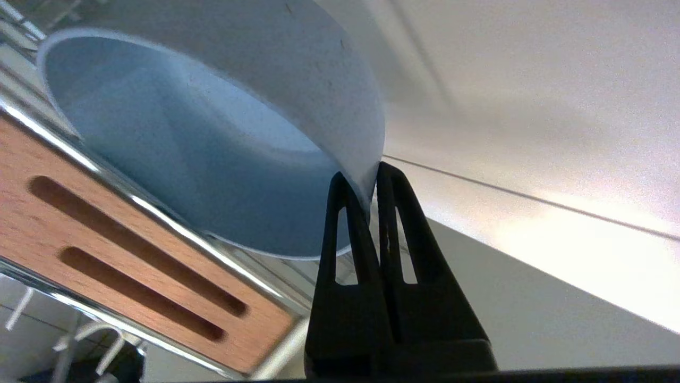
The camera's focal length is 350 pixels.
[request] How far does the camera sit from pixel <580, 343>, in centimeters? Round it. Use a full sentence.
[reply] Pixel <580, 343> is at a depth of 20 cm.
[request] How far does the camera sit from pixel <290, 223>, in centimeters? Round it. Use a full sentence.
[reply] Pixel <290, 223> is at a depth of 18 cm.
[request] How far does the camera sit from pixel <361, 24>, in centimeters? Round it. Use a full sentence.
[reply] Pixel <361, 24> is at a depth of 30 cm.
